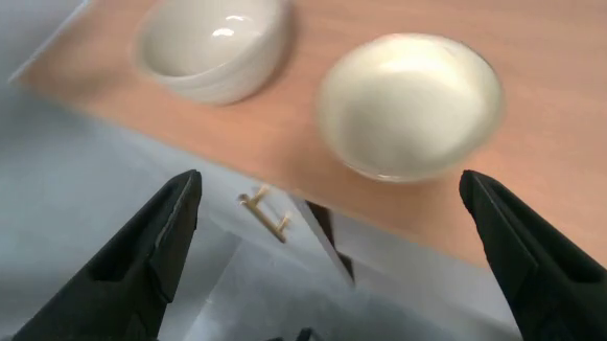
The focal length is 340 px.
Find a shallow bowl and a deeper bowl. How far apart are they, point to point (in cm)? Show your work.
Shallow bowl: at (409, 105), depth ~ 30.7 cm
Deeper bowl: at (214, 42), depth ~ 36.6 cm
Gap in the image plane ~ 20.7 cm
Depth gap = 36.6 - 30.7 = 5.9 cm
Distance = sqrt(gap in the image plane**2 + depth gap**2) = sqrt(20.7**2 + 5.9**2) = 21.5 cm
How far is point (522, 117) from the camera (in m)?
0.282
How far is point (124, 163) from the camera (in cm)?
64.9
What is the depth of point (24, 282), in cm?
57.2
